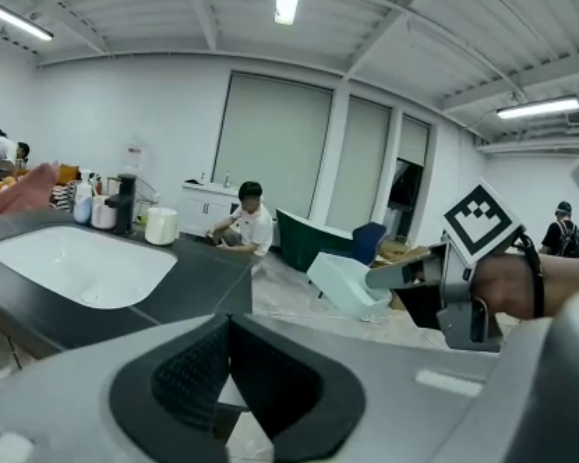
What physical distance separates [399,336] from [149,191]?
343.8cm

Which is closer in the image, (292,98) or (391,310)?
(391,310)

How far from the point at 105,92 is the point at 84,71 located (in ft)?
2.411

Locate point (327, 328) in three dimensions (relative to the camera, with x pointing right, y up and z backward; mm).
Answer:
(321, -765, -1658)

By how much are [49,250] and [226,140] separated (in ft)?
9.715

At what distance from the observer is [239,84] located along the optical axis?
2.672 meters

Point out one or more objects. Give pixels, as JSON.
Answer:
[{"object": "tub", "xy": [348, 283]}]

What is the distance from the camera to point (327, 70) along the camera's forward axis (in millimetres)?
2595

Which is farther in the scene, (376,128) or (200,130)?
(376,128)

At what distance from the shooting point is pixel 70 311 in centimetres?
18.1

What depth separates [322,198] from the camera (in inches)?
124.59

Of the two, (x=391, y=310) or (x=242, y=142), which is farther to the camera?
(x=242, y=142)

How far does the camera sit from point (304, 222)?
8.989 ft

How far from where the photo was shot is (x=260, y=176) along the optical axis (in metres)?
3.050

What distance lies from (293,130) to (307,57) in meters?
1.068

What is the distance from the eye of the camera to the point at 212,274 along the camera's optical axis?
444 mm

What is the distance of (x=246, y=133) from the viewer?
112.89 inches

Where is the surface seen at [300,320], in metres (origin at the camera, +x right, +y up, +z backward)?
(0.109, -0.708, -1.671)
